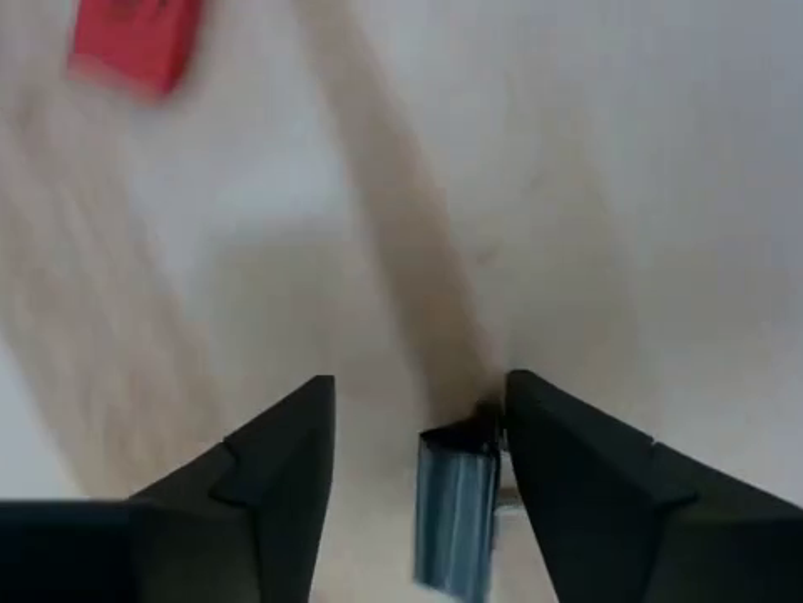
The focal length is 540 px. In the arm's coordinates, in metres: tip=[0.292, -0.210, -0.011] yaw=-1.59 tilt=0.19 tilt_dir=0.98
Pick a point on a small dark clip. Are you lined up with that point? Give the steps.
Small dark clip: pixel (454, 513)
Spot straight below the gripper: (423, 401)
Error right in the image ≈ 0.007 m
Error up in the image ≈ -0.016 m
Image right, in the arm's axes = (cos(yaw), sin(yaw)) = (cos(-1.59), sin(-1.59)) = (-0.019, -1.000)
Image up, in the arm's axes = (-sin(yaw), cos(yaw)) = (1.000, -0.019)
Move = error right × image right + error up × image up = 0.007 × (-0.019, -1.000) + (-0.016) × (1.000, -0.019) = (-0.016, -0.007) m
New position = tip + move = (0.292, -0.210) + (-0.016, -0.007) = (0.276, -0.217) m
Length of the move = √((-0.016)² + (-0.007)²) = 0.017 m
Lined up (within 0.02 m)? 0.017 < 0.02, so yes
